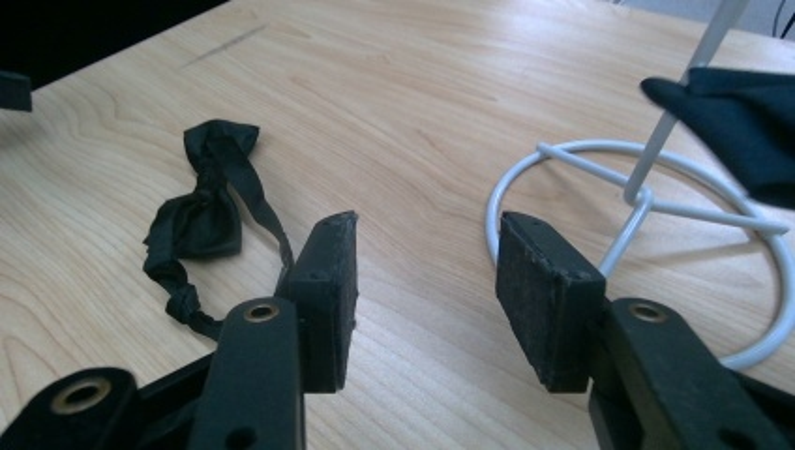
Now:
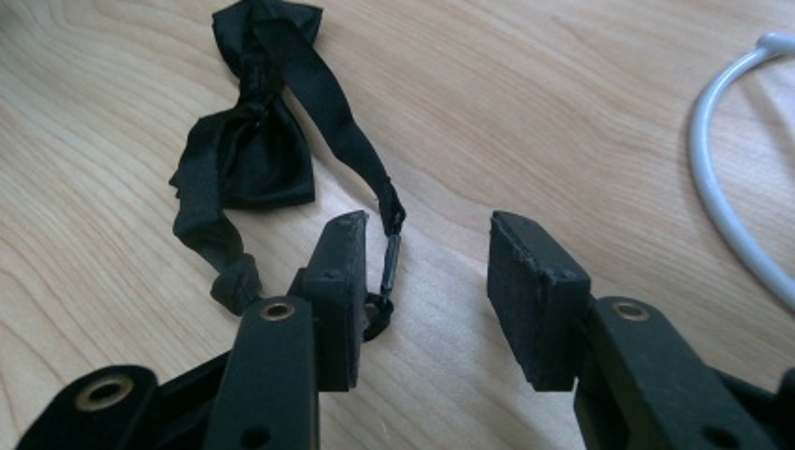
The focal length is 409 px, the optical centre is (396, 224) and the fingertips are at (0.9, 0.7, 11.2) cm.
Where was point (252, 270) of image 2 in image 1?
[192, 294]
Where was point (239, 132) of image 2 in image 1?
[190, 208]
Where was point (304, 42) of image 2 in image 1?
[240, 150]
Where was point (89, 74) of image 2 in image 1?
[93, 170]
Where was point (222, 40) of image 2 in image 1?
[189, 148]
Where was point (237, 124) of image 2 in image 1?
[189, 203]
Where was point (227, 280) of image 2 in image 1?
[176, 300]
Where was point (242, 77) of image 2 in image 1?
[200, 173]
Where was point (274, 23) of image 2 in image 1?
[220, 139]
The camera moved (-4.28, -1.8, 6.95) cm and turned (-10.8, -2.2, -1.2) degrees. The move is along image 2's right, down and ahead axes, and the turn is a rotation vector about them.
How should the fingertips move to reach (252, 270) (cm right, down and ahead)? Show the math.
Match in image 1: (192, 294)
Lens distortion: small
With the camera's turn undone = (192, 294) rotated by (10.8, 2.2, 1.2) degrees = (213, 212)
Disparity in y = 212 - 270 = -58 px
Pixels from centre = 212 - 224 = -12 px
Depth = (focal length · move down - pixels from centre · move ahead) / disparity = (409 · (-1.8) - (-12) · 6.95) / (-58) = (-736.2 - (-83.4)) / (-58) = -652.8 / (-58) = 11.3 cm
Right of the camera = (x - centre x) · depth / focal length = (252 - 396) · 11.3 / 409 = -4.0 cm
Down from the camera = (y - centre y) · depth / focal length = (270 - 224) · 11.3 / 409 = 1.3 cm
From the fingertips = (right, down, depth) - fingertips = (-4.0, 1.3, 11.3) - (0.9, 0.7, 11.2) = (-4.9, 0.6, 0.1) cm
Between the fingers? maybe
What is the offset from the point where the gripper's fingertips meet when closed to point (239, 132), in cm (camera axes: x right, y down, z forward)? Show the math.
Match in image 1: (190, 208)
Lens distortion: small
With the camera's turn undone = (190, 208) rotated by (10.8, 2.2, 1.2) degrees = (205, 126)
Disparity in x = 205 - 239 = -34 px
Pixels from centre = 205 - 396 = -191 px
Depth = (focal length · move right - pixels from centre · move ahead) / disparity = (409 · (-4.28) - (-191) · 6.95) / (-34) = (-1750.52 - (-1327.45)) / (-34) = -423.07 / (-34) = 12.4 cm
Right of the camera = (x - centre x) · depth / focal length = (239 - 396) · 12.4 / 409 = -4.8 cm
Down from the camera = (y - centre y) · depth / focal length = (132 - 224) · 12.4 / 409 = -2.8 cm
From the fingertips = (right, down, depth) - fingertips = (-4.8, -2.8, 12.4) - (0.9, 0.7, 11.2) = (-5.7, -3.5, 1.2) cm
Between the fingers? no
